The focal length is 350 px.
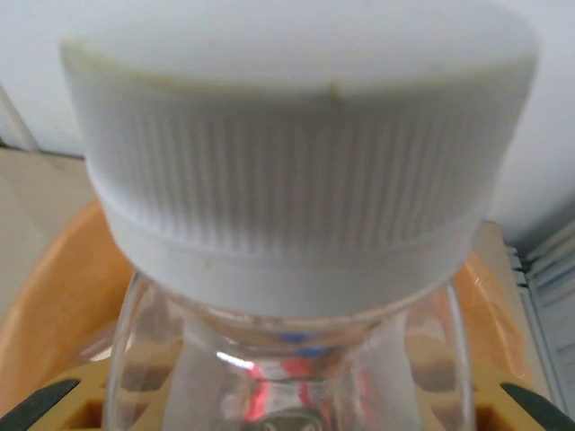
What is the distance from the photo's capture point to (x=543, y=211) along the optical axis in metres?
0.611

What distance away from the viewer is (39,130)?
2.012 feet

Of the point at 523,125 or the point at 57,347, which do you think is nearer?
the point at 57,347

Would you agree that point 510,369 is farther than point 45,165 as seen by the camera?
No

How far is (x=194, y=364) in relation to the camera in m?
0.073

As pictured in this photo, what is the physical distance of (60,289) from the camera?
19.9cm

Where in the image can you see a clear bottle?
[301,206]

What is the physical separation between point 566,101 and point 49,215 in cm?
74.6

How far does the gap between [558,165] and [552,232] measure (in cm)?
12.8

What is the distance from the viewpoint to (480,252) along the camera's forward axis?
1.954 feet

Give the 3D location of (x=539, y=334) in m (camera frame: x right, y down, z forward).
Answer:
(0.403, 0.192, 0.557)

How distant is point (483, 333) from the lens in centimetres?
20.6

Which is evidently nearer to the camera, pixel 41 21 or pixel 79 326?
pixel 79 326

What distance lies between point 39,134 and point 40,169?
0.240 feet

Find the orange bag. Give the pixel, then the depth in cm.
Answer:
[54, 297], 19.4 cm

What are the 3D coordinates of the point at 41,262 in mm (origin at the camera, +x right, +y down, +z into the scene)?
(-131, 27, 189)

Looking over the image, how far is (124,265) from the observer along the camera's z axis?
252 mm

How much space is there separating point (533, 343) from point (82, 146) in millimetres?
799

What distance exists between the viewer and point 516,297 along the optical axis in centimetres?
55.4
